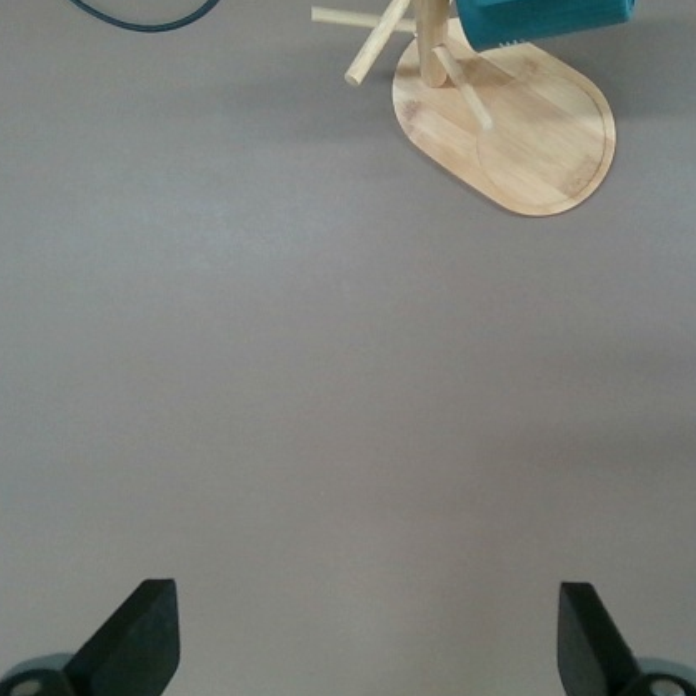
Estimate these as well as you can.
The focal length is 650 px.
### I need to line up with the cup at (x=545, y=4). How far sideways (millimeters)? Number only. Use signs: + is left.
-87

### So how far away from us is the cup at (x=545, y=4) in this picture (millimeters)? Number only.
361

